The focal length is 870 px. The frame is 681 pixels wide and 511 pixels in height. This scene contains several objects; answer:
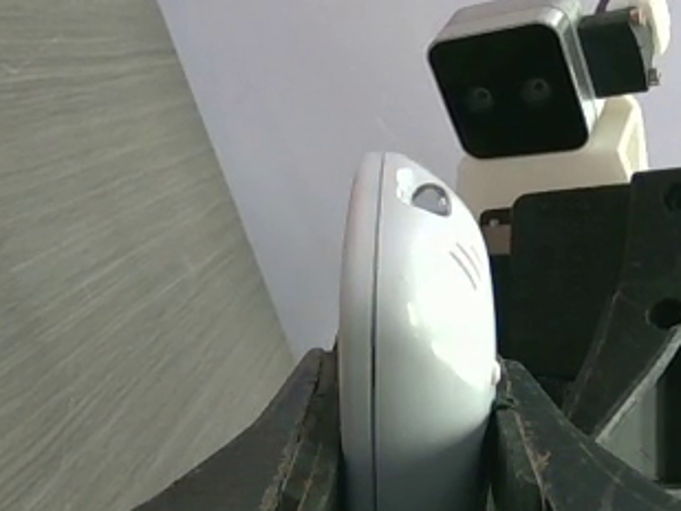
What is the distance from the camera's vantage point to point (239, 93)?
700 millimetres

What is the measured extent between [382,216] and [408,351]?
0.02 metres

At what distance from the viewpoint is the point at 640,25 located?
0.773 ft

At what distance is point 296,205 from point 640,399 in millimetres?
542

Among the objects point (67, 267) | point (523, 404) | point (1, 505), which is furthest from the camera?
point (67, 267)

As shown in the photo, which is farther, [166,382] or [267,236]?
[267,236]

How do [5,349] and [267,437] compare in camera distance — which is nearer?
[267,437]

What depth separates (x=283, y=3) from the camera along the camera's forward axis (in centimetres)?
67.9

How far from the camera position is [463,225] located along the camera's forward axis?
11.2 cm

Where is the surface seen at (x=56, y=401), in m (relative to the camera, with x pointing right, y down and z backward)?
(-0.124, 0.065, -0.394)

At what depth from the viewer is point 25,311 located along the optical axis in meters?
0.40

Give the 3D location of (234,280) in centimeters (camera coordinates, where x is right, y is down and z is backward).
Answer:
(-7.6, 1.9, -64.5)

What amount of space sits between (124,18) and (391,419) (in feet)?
1.80

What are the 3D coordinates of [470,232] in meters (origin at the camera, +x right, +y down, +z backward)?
(0.017, -0.003, -0.113)

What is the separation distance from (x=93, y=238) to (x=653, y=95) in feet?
1.43

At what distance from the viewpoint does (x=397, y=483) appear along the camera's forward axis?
0.340ft

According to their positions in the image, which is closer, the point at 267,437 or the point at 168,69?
the point at 267,437

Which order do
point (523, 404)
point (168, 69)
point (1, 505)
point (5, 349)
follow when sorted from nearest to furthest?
1. point (523, 404)
2. point (1, 505)
3. point (5, 349)
4. point (168, 69)

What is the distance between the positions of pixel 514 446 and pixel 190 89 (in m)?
0.61

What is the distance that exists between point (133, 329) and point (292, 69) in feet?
0.95

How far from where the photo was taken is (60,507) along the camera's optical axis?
0.37m

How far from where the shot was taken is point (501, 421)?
110mm

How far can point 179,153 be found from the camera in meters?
0.62
